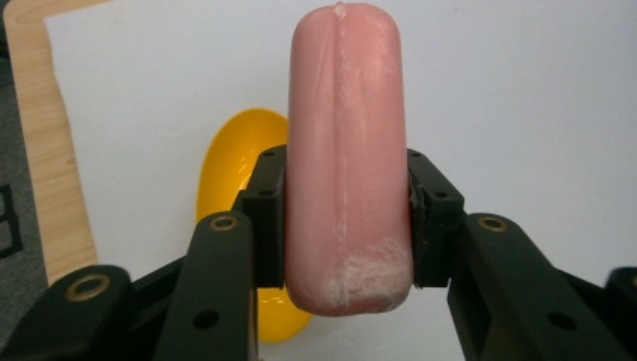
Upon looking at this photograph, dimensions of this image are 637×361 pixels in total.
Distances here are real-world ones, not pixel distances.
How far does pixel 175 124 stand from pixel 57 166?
0.323 feet

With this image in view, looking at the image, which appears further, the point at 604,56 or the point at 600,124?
the point at 604,56

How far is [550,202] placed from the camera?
9.78 inches

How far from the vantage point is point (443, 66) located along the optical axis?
28.9 centimetres

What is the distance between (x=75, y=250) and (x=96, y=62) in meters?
0.152

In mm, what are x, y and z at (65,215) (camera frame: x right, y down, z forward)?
(-189, 26, 241)

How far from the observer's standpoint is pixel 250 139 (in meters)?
0.204

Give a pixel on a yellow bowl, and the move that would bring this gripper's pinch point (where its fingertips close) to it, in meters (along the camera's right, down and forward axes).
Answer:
(232, 164), offset (-0.058, -0.005, 0.093)

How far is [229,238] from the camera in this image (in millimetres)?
70

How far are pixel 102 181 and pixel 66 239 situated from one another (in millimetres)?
51

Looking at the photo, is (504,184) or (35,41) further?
(35,41)

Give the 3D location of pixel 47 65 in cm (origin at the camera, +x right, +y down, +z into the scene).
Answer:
(-23.6, -10.0, 28.2)

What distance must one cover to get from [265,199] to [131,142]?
213 millimetres

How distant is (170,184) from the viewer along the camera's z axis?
235mm

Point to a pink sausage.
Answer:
[347,151]

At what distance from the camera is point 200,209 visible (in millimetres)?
173

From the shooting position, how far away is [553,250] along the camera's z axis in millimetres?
234

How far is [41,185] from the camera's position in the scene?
0.810ft

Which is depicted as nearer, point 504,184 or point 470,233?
point 470,233
